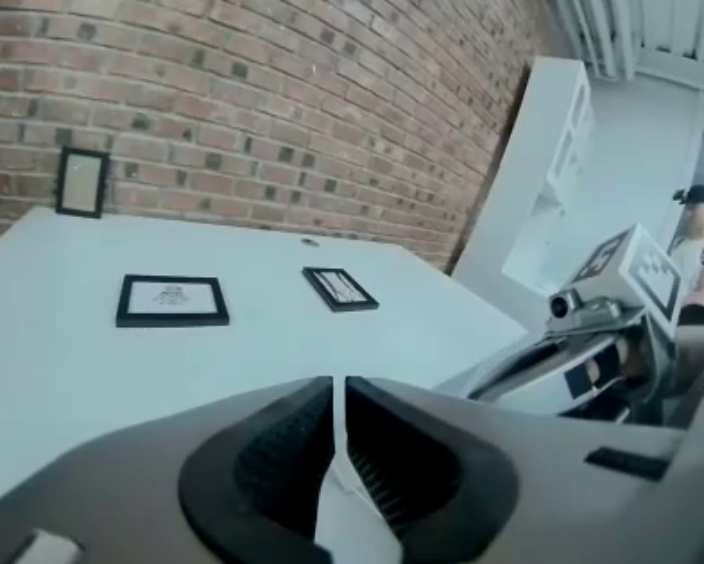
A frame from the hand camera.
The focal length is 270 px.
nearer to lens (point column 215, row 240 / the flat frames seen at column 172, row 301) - The flat frames seen at column 172, row 301
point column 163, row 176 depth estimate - 538 millimeters
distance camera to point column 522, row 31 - 938 millimeters
